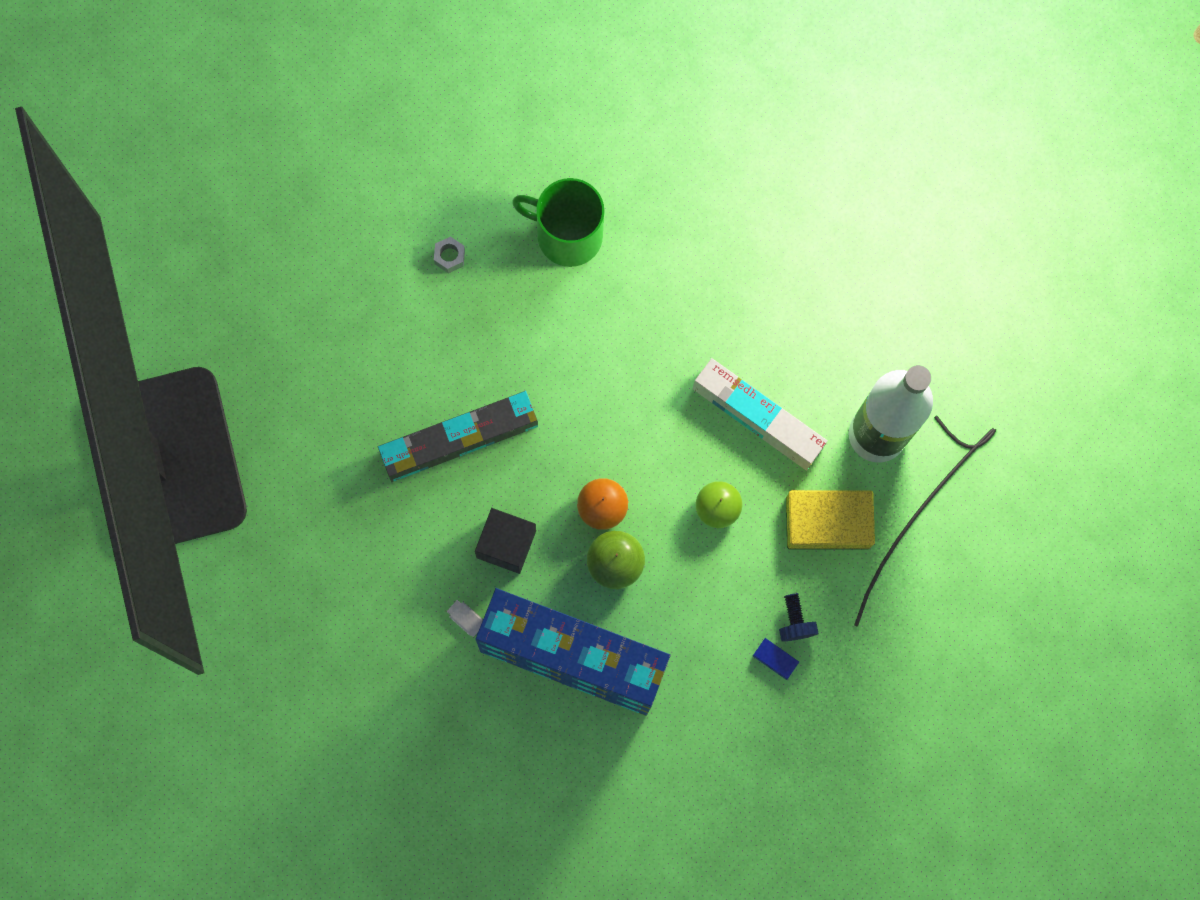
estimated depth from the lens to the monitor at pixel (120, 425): 7 ft.
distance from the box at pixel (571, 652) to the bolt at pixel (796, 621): 1 ft.
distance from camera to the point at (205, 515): 8 ft.
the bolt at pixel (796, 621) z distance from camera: 8 ft.
